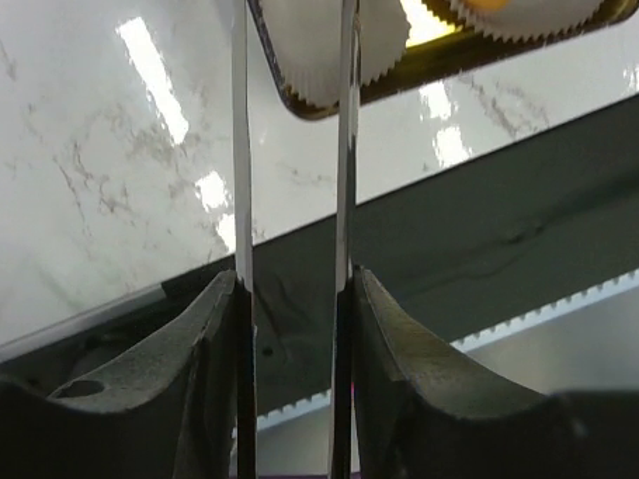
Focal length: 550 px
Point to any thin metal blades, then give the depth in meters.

x=239, y=87, 0.272 metres

